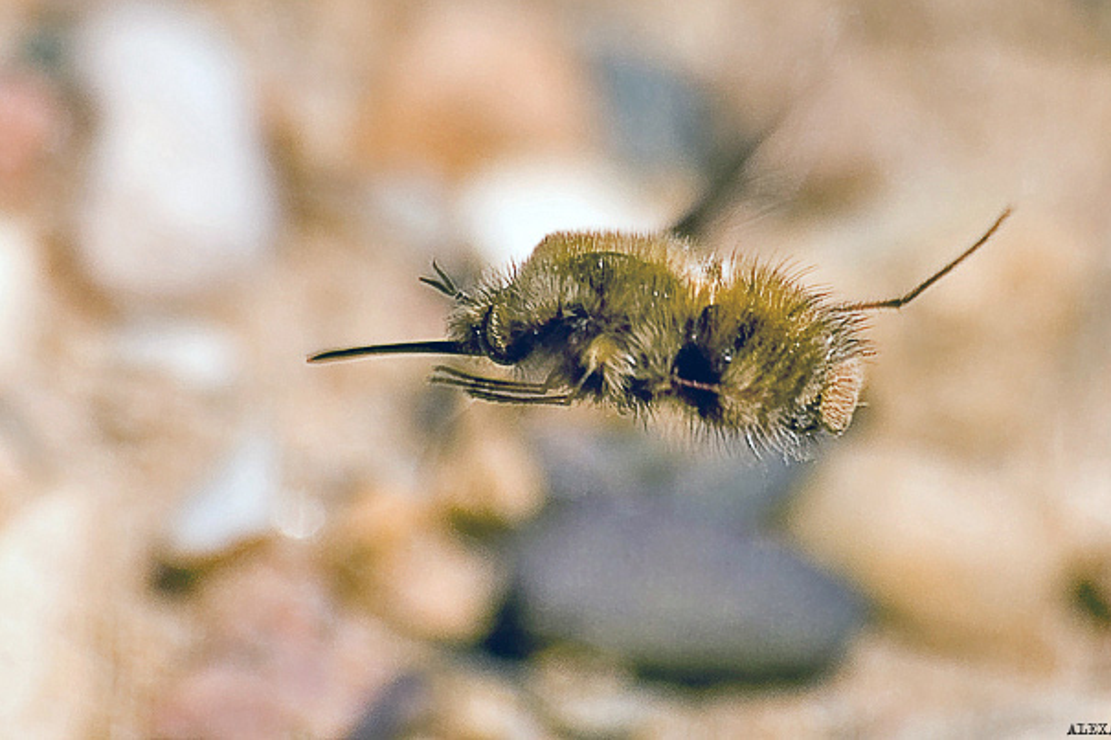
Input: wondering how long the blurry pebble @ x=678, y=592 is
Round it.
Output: 1 centimetre
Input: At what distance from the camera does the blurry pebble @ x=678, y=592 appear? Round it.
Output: 6 centimetres
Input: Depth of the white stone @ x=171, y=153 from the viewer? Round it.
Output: 7 centimetres
